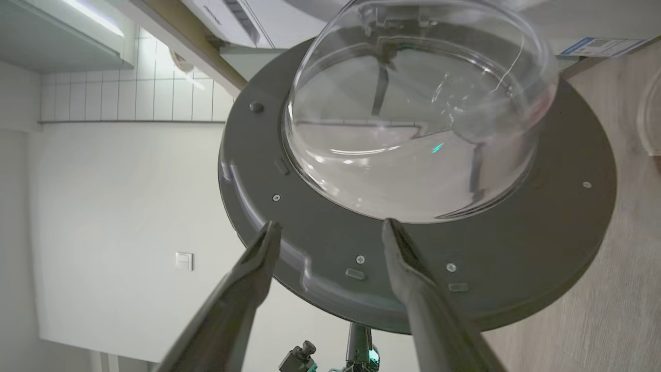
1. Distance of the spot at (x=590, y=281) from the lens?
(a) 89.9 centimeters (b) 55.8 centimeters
(b)
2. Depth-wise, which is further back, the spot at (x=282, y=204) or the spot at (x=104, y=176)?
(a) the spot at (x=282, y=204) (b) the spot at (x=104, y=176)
(b)
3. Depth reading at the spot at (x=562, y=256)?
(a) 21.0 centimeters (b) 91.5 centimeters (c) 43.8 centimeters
(a)
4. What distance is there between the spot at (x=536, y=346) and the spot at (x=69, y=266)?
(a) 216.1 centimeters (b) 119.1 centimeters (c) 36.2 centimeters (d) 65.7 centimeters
(a)
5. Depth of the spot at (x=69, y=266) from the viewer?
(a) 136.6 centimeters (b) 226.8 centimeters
(a)
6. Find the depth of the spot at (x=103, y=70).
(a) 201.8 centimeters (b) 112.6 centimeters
(b)
